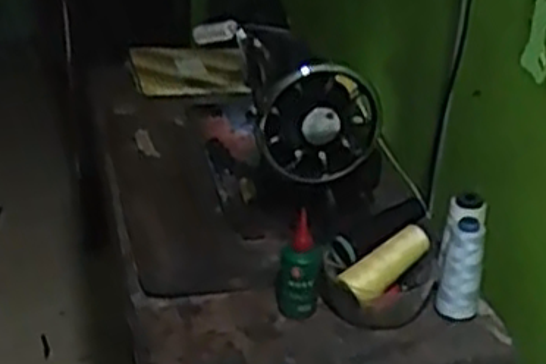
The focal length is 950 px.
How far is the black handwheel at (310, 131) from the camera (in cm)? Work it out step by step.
Endpoints: (256, 126), (379, 126)
Real span: about 13.3 cm
Span in pixels = 379 - 256 = 123 px
Depth = focal length * real span / span in pixels = 950 * 13.3 / 123 = 102.7 cm
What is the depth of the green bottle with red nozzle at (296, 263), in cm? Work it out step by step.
Endpoints: (303, 208), (292, 319)
Real span: about 11.7 cm
Span in pixels = sqrt((303 - 292)^2 + (319 - 208)^2) = 112 px
Depth = focal length * real span / span in pixels = 950 * 11.7 / 112 = 99.2 cm
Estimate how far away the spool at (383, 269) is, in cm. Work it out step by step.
Endpoints: (350, 292), (429, 236)
Real span: about 10.3 cm
Span in pixels = sqrt((429 - 350)^2 + (292 - 236)^2) = 97 px
Depth = focal length * real span / span in pixels = 950 * 10.3 / 97 = 100.9 cm
